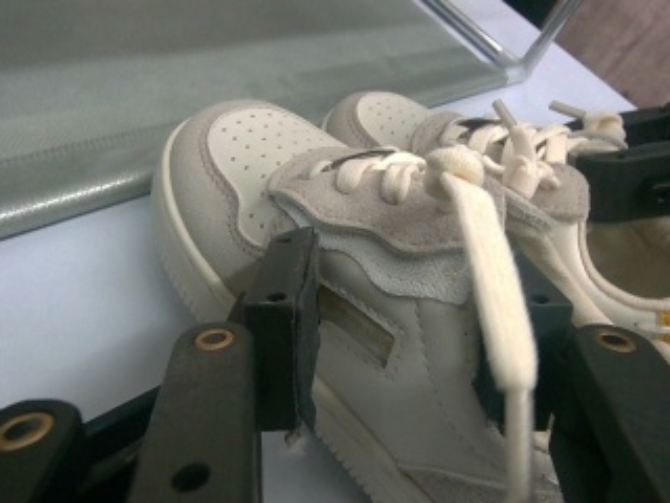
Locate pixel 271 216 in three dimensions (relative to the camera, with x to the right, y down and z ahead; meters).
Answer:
(-0.015, -0.008, 0.109)

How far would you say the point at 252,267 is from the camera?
0.106m

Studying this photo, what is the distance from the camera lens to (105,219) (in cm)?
15.7

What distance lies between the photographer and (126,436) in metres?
0.067

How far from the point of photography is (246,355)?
6.6cm

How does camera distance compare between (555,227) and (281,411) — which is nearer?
(281,411)

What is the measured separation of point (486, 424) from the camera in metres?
0.076

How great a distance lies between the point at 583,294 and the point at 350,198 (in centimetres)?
6.7

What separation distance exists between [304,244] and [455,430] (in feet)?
0.146

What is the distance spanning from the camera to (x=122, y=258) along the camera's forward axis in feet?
0.495

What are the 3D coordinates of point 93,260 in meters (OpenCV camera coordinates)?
(-0.078, 0.003, 0.147)

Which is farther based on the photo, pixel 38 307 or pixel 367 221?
pixel 38 307

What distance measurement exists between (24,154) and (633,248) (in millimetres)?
212

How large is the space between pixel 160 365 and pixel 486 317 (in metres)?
0.101

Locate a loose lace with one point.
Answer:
[495, 283]

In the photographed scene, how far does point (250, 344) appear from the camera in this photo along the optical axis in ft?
0.225

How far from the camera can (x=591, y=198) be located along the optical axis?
0.145m

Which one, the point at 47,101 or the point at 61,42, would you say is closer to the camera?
the point at 47,101
